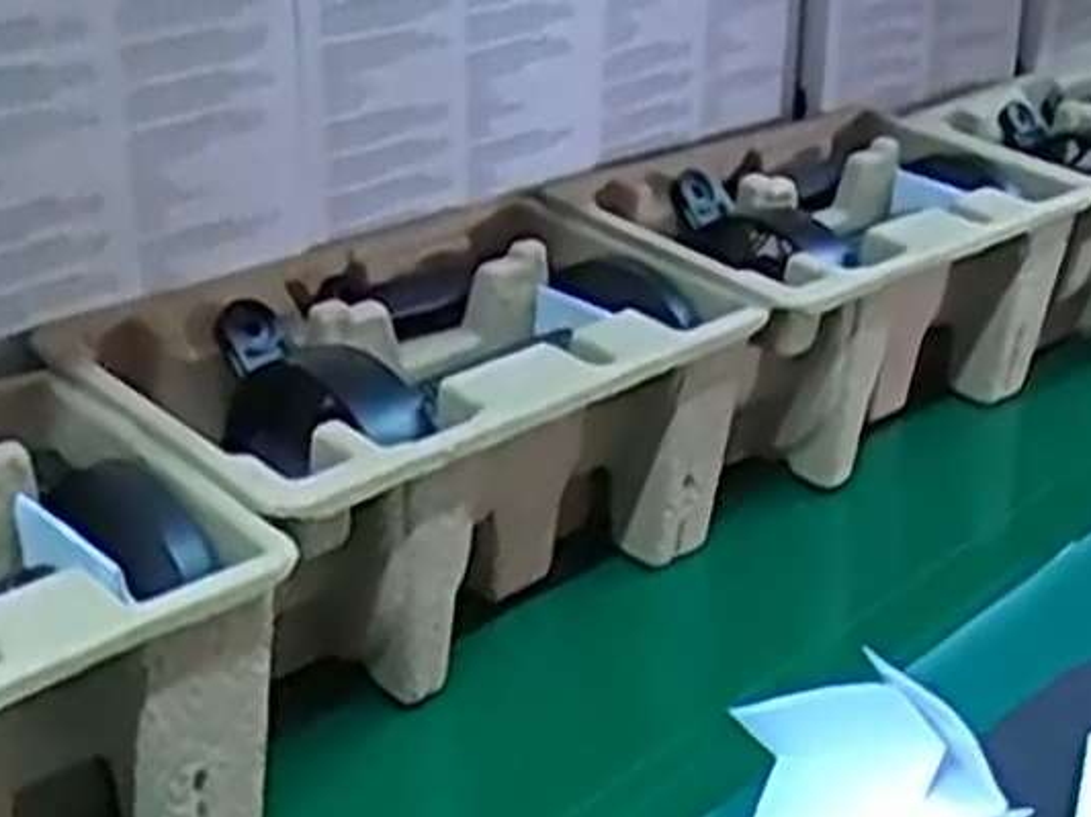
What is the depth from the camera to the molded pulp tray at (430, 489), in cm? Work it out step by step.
Edges: (33, 342), (766, 314)
True size parallel to the image plane ≈ 27.4 cm
Size in pixels = sqrt((766 - 33)^2 + (342 - 314)^2) = 734 px
Focal length ≈ 1540 px
Depth = focal length * true size / size in pixels = 1540 * 27.4 / 734 = 57.5 cm
